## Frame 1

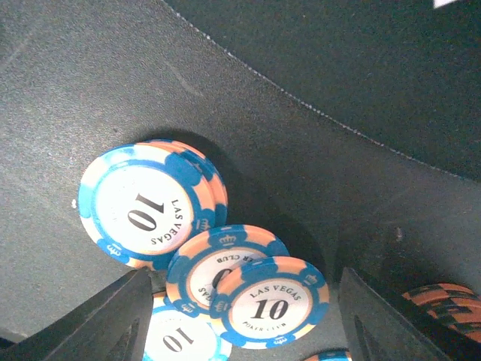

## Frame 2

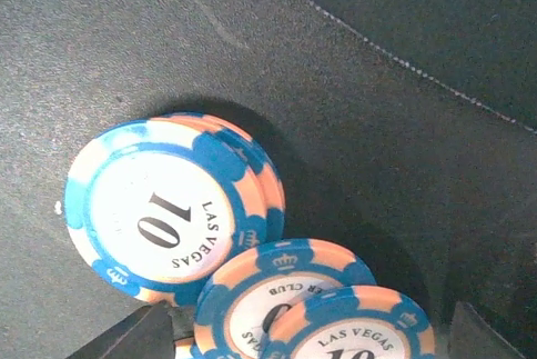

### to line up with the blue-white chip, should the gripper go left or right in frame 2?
left

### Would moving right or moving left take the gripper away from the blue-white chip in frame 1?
right

